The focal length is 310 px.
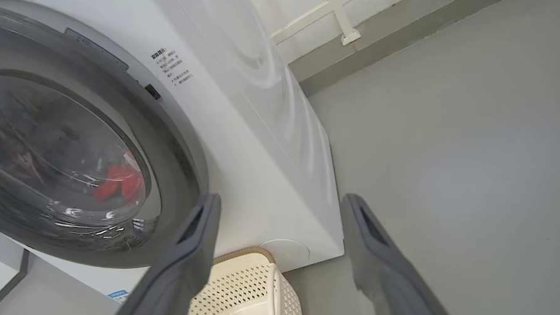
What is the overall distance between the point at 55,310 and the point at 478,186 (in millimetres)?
1467

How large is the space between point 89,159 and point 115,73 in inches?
12.81

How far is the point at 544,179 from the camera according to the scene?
1.794 feet

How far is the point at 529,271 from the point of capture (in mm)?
455

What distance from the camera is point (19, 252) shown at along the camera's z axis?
1660 mm

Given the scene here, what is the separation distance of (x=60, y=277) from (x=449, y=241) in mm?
1540

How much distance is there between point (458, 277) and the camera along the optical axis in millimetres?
503

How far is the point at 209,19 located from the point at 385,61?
89.2cm

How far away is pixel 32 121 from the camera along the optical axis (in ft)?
1.594

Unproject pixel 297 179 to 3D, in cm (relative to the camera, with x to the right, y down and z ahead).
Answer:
(2.9, 4.0, 53.6)

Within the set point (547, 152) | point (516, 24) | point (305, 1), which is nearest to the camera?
point (547, 152)

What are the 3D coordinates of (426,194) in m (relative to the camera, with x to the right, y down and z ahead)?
(0.310, 0.080, 0.657)

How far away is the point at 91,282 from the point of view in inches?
28.00

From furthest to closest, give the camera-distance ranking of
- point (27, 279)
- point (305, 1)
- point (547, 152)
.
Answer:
point (27, 279) > point (305, 1) > point (547, 152)

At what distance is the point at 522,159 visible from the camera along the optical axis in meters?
0.599

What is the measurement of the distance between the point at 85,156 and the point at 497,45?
1090 millimetres

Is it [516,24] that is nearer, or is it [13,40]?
[13,40]

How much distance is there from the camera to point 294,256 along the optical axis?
61.8 cm

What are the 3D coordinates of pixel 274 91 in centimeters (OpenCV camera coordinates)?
(-1.4, -13.2, 62.5)

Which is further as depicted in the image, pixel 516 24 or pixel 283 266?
pixel 516 24

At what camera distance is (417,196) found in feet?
2.185

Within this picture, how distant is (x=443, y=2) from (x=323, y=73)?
0.469m
